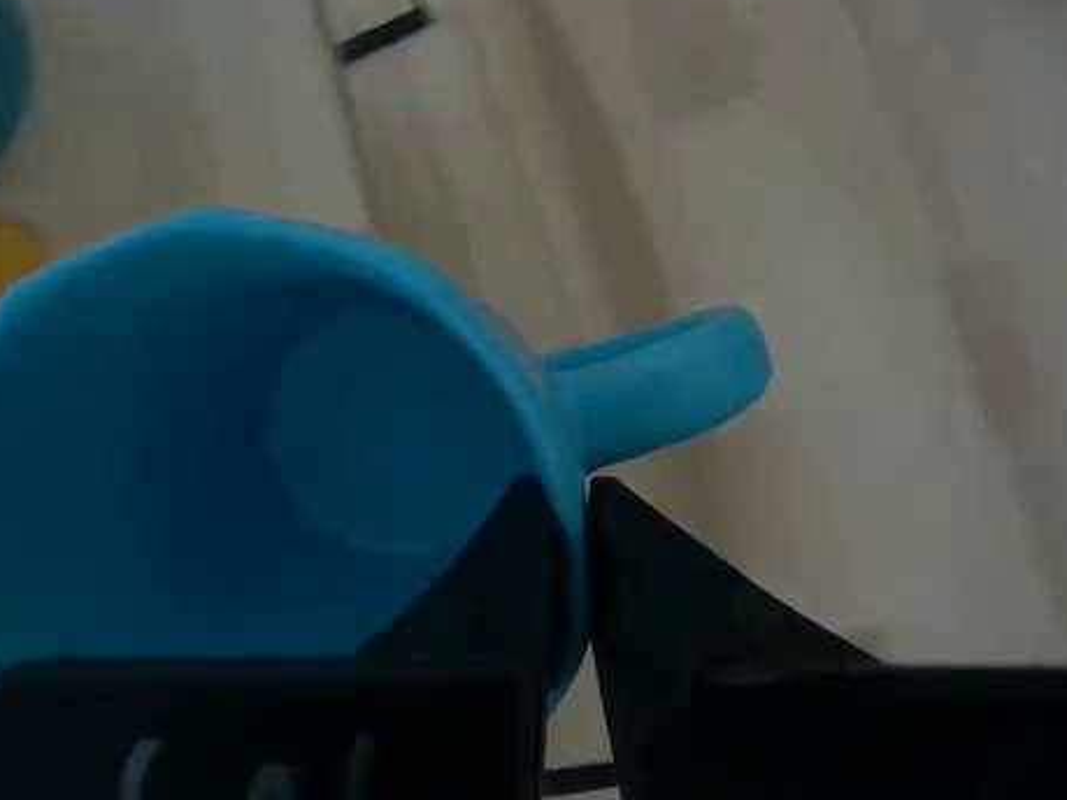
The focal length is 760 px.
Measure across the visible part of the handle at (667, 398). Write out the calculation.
Actual size: about 1.9 cm
Endpoints: (646, 328), (680, 441)
Size in the image = sqrt((680 - 646)^2 + (441 - 328)^2) = 118 px
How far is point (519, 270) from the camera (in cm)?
37.1
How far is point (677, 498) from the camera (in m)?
0.35
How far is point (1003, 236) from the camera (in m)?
0.31
